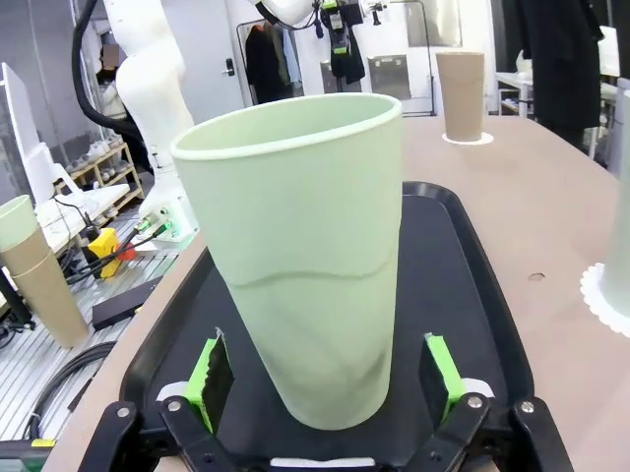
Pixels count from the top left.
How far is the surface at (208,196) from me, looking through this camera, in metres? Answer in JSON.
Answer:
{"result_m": 0.106}
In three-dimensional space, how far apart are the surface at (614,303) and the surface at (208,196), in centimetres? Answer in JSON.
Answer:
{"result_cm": 29.0}
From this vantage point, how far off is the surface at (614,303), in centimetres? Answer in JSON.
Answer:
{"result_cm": 20.9}
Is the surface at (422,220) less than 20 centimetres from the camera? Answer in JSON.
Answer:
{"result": false}
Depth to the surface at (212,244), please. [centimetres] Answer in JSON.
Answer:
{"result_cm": 12.6}
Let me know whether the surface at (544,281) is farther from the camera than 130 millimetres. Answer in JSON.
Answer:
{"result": true}
